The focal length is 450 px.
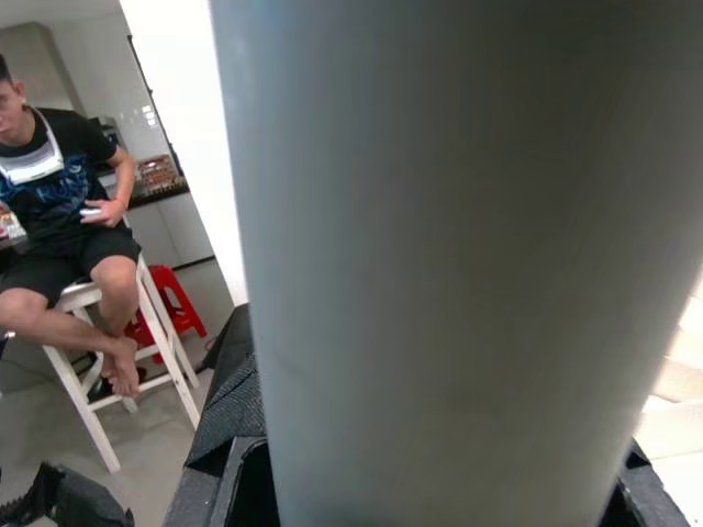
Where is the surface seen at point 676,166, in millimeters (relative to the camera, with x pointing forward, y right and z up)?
(42, 31, 9)

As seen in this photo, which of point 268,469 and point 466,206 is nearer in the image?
point 466,206

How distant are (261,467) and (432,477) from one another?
26 millimetres

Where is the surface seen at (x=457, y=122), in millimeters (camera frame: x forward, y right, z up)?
(40, 10, 12)

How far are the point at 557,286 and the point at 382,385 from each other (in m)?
0.023

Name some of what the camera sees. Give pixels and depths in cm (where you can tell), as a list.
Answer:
- leg (439,276): 4.5 cm
- person (55,220)

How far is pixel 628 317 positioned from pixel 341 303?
0.031m

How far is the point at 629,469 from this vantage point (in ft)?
0.210

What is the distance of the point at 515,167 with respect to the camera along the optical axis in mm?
40

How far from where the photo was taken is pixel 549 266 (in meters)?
0.044

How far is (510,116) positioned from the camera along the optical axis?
0.128 ft

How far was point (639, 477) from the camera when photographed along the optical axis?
0.208ft

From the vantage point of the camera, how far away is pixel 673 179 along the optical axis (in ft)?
0.139

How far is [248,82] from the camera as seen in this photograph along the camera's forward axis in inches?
1.85

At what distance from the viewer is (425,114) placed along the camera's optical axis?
1.58 inches

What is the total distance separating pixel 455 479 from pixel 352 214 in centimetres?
3.8
